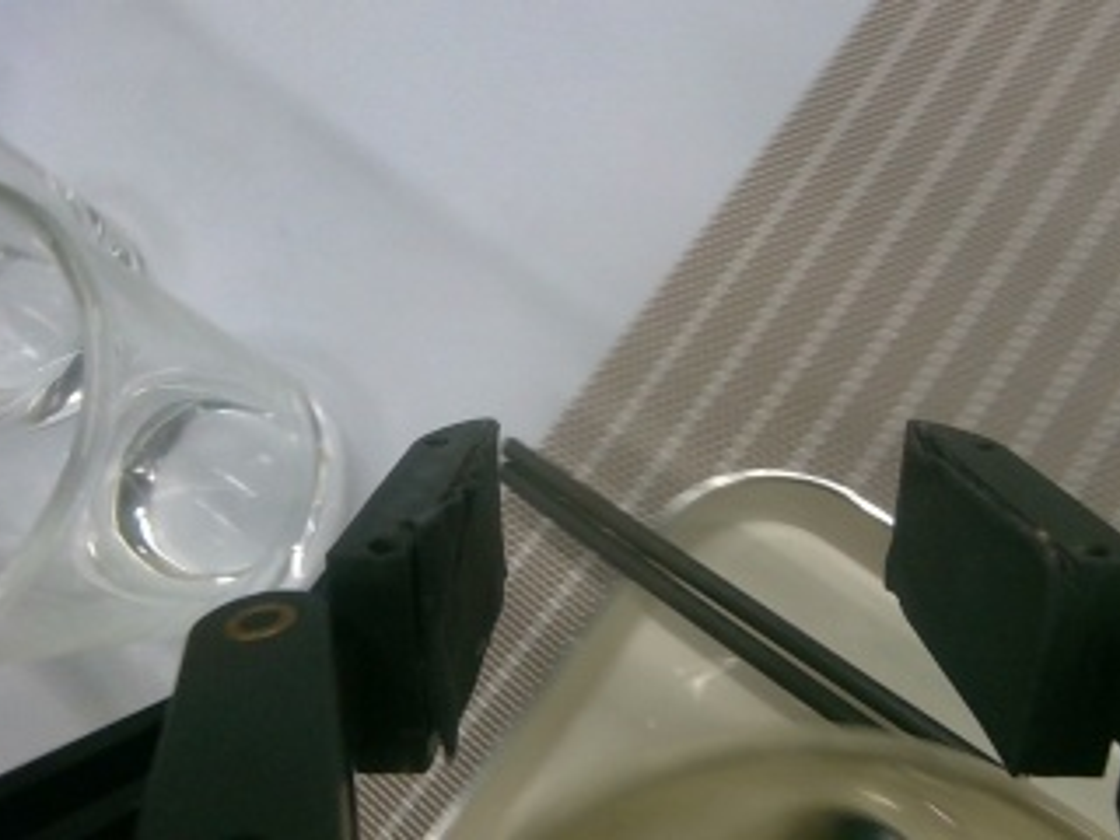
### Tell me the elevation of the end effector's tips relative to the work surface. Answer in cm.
6.3 cm

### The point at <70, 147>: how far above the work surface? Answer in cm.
0.0 cm

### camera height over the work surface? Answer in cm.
17.4 cm

